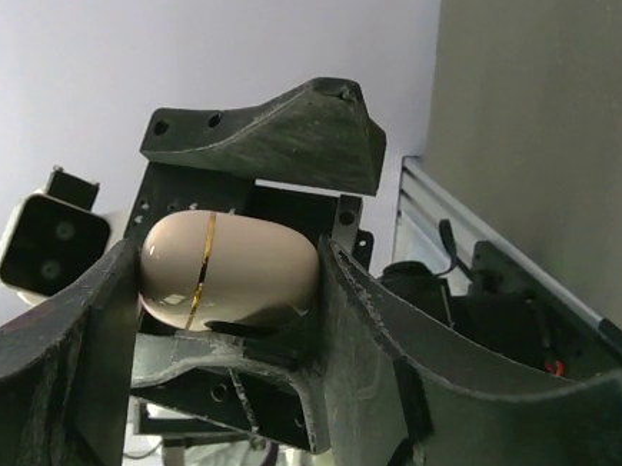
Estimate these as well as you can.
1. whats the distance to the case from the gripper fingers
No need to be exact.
about 17 mm
